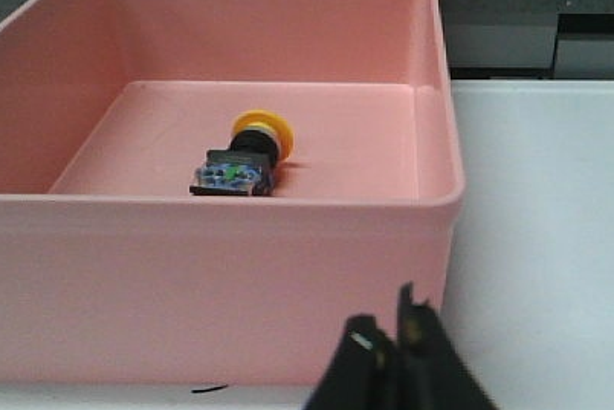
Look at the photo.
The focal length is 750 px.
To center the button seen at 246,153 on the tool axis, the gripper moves 8.1cm to the left and 7.3cm down.
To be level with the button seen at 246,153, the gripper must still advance 30.2cm.
